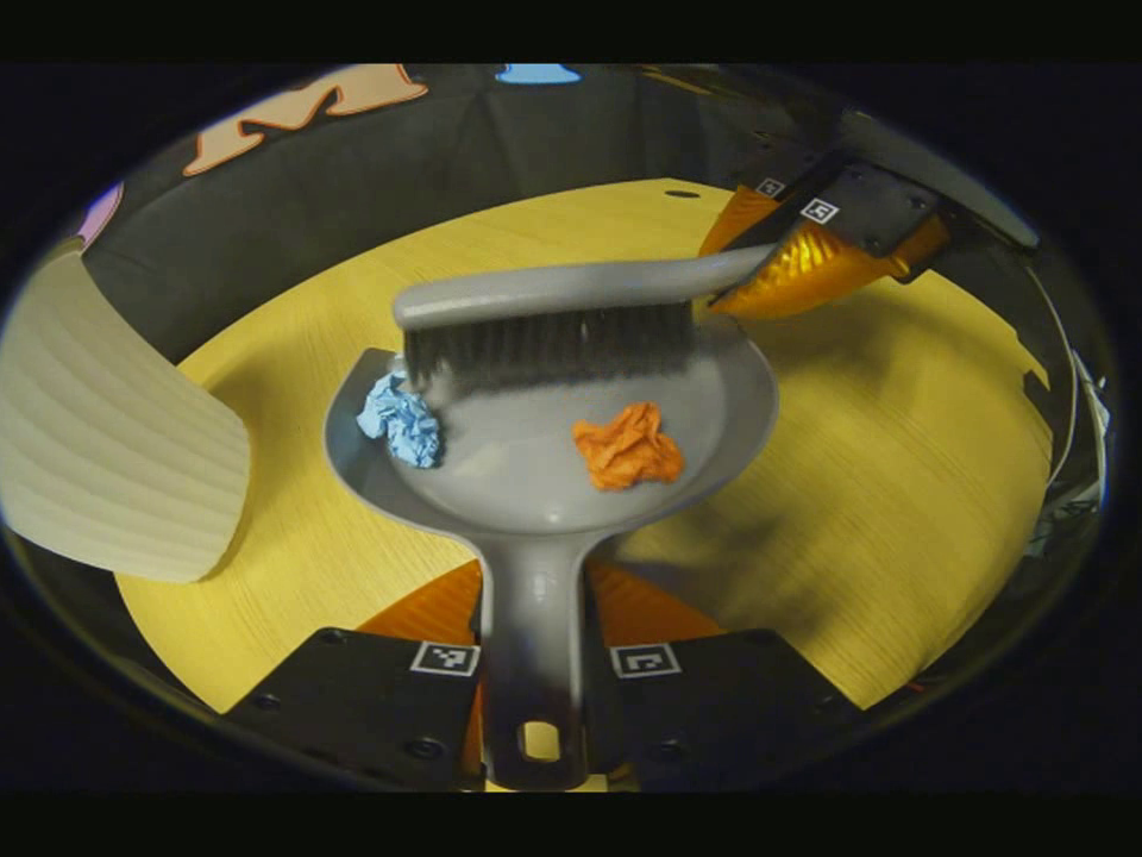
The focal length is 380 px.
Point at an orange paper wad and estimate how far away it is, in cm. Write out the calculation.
Location: (628, 445)
Opposite edges: (585, 465), (669, 437)
Apparent size = sqrt((669 - 585)**2 + (465 - 437)**2) = 89 px
Actual size ~ 4.2 cm
Distance = focal length * actual size / apparent size = 380 * 4.2 / 89 = 17.9 cm
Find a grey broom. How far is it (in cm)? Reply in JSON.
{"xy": [560, 291], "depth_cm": 13.0}
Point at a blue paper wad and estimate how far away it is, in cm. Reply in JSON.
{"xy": [401, 419], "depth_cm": 18.1}
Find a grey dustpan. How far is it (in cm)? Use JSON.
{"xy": [547, 476], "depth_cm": 17.4}
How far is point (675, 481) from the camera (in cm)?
15.9
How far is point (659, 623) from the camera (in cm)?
9.0
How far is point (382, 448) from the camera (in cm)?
18.4
